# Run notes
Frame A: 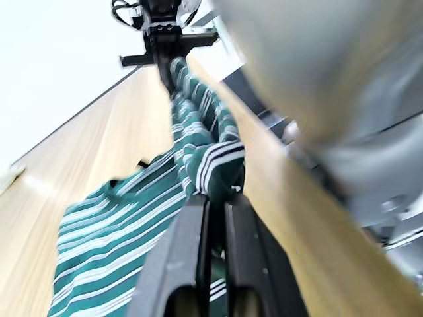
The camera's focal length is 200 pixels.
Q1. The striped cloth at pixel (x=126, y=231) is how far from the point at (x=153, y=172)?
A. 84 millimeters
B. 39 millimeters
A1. A

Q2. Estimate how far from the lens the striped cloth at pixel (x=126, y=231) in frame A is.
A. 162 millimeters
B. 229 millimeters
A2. B

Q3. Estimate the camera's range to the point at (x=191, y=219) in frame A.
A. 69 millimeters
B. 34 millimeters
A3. A

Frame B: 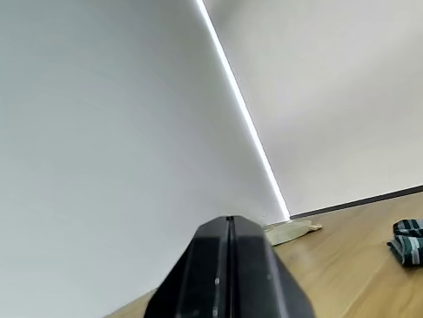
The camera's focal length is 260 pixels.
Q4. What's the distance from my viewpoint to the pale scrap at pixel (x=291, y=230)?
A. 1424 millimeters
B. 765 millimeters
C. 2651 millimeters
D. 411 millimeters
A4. B

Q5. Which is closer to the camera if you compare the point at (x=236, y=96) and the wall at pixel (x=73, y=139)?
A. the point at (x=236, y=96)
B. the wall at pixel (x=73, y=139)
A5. B

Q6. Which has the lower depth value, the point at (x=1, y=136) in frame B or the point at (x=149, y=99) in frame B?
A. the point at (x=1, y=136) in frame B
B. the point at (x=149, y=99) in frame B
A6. A

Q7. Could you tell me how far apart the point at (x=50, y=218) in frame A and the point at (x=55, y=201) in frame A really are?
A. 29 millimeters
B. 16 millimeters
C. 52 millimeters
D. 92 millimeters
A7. C

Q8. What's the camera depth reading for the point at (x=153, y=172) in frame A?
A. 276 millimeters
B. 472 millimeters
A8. A

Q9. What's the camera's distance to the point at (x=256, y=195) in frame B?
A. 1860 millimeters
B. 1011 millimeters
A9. B

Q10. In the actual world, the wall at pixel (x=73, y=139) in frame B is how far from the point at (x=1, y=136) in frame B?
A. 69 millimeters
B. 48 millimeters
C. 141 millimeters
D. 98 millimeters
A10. C

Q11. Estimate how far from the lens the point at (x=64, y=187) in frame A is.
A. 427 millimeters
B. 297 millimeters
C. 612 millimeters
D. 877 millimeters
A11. A

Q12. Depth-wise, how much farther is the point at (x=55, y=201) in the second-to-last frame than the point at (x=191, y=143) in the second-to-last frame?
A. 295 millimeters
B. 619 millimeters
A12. A

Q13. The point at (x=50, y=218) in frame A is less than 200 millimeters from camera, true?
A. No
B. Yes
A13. A

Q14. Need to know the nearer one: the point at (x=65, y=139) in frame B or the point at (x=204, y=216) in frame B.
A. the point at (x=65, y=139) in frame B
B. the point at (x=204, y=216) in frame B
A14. A

